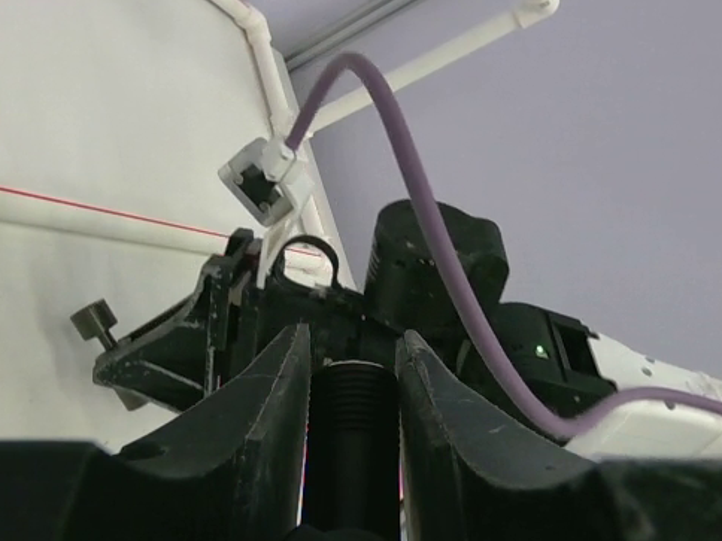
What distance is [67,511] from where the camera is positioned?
0.033m

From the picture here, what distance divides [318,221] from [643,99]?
46.5cm

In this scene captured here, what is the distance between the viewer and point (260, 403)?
94 millimetres

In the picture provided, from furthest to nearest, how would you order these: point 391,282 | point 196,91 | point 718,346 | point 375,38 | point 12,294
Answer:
point 375,38 → point 718,346 → point 196,91 → point 12,294 → point 391,282

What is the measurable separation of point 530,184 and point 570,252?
11.3cm

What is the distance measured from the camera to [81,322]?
0.376m

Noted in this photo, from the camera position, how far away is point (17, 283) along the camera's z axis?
0.369 meters

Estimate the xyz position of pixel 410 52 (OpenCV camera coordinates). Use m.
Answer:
(0.079, -0.346, 0.926)

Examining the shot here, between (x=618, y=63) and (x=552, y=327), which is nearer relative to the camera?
(x=552, y=327)

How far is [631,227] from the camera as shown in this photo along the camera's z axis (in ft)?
2.548

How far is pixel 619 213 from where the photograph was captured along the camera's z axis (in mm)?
783

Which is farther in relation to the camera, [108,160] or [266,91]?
[266,91]

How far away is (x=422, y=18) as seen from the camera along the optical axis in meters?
0.924

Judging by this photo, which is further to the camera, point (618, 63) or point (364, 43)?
point (364, 43)

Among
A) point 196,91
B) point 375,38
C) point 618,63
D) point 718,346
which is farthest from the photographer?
point 375,38

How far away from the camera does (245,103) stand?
30.24 inches

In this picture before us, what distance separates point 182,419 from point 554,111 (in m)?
0.838

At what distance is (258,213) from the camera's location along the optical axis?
0.311m

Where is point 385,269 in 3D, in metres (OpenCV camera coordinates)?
(0.012, -0.001, 0.291)

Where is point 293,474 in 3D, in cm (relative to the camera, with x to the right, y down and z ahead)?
(-1.3, 3.9, 11.0)

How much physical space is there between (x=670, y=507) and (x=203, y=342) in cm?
32.0

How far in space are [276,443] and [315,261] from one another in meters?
0.642

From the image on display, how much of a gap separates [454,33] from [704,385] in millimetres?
696
